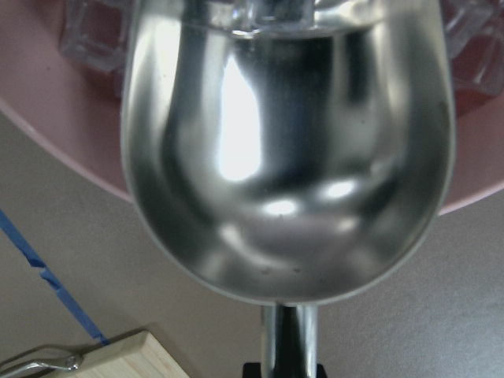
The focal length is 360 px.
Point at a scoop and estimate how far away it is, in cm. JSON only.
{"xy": [289, 130], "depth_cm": 11.9}
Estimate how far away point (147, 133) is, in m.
0.111
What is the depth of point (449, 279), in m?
0.248
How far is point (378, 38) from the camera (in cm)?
11.7
